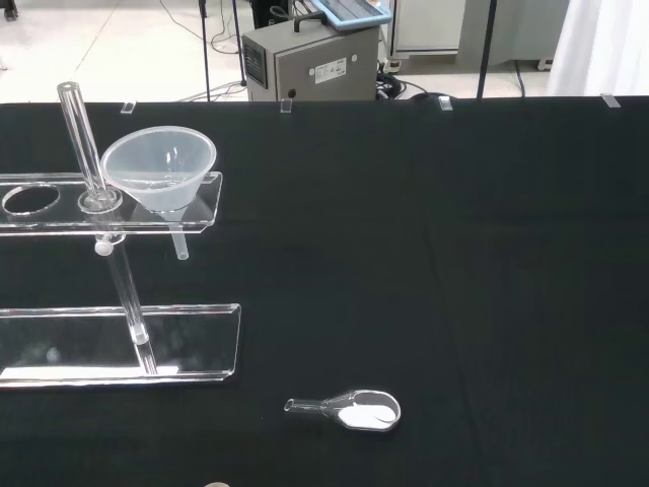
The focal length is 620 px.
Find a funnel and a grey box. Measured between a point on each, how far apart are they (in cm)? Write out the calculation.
Funnel: at (158, 167), depth: about 52.4 cm
Grey box: at (305, 61), depth: about 169.8 cm
Offset across the image: about 44.4 cm
Depth offset = 169.8 - 52.4 = 117.4 cm
Straight-line distance = sqrt(offset across the image^2 + depth offset^2) = sqrt(44.4^2 + 117.4^2) = 125.5 cm
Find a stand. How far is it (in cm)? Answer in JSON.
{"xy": [123, 346], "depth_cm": 63.9}
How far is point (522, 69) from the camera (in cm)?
237.9
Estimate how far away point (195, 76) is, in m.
2.433
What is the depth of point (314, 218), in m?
0.804
